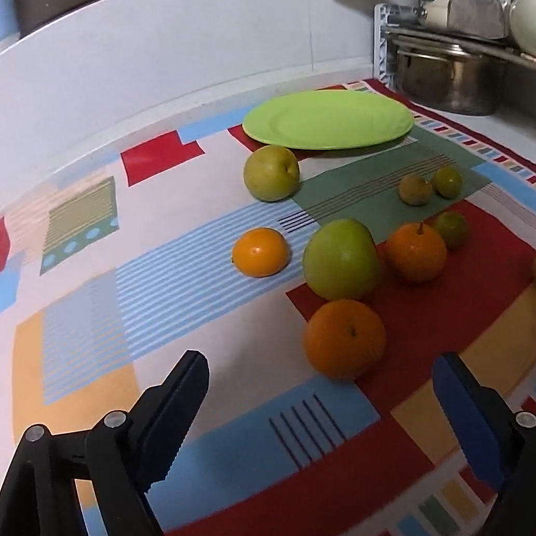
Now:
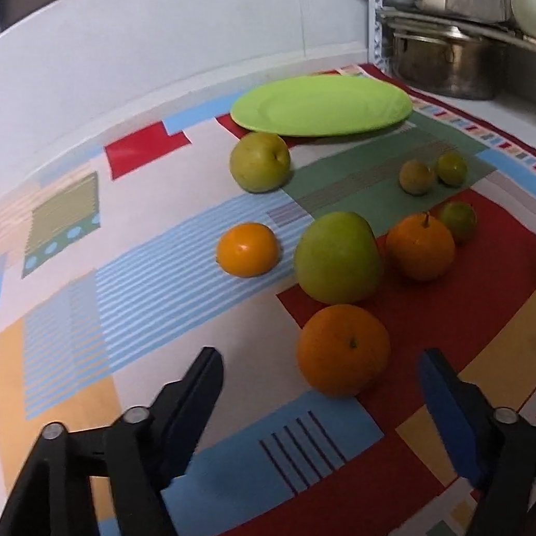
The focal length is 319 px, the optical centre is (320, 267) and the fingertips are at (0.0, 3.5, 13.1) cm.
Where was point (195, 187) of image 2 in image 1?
[210, 194]
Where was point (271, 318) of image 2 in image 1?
[280, 313]
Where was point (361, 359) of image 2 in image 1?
[361, 348]
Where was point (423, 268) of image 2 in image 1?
[418, 270]
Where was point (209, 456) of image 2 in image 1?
[221, 434]
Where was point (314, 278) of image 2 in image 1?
[320, 278]
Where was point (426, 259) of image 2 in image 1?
[421, 263]
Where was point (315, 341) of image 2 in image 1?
[320, 332]
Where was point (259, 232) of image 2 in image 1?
[271, 236]
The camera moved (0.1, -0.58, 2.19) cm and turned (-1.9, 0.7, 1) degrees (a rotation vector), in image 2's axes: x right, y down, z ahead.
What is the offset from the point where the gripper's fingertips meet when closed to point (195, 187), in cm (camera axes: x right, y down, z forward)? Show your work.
In image 1: (210, 194)
Lens distortion: too large to triangulate
Depth by eye ≈ 27.0 cm
Right of the camera ≈ -11.5 cm
Down from the camera ≈ -7.4 cm
Offset = (right, down, depth) − fingertips = (-11.5, -7.4, 27.0) − (0.0, 3.5, 13.1) = (-11.5, -10.9, 13.9) cm
Between the fingers? no
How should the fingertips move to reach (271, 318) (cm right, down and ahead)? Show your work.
In image 1: (280, 313)
Lens distortion: small
With the camera's turn undone = (280, 313) rotated by (1.9, -0.7, -1) degrees = (277, 303)
Shift in y = 303 − 318 = -15 px
Pixels from centre = 303 − 267 = 36 px
Depth = (focal length × move down − pixels from centre × move ahead) / shift = (319 × (-0.58) − 36 × 2.19) / (-15) = (-185.02 − 78.84) / (-15) = -263.86 / (-15) = 17.6 cm
Right of the camera = (x − centre x) × depth / focal length = (271 − 320) × 17.6 / 319 = -2.7 cm
Down from the camera = (y − centre y) × depth / focal length = (318 − 267) × 17.6 / 319 = 2.8 cm
Offset = (right, down, depth) − fingertips = (-2.7, 2.8, 17.6) − (0.0, 3.5, 13.1) = (-2.7, -0.7, 4.5) cm
Between the fingers? no
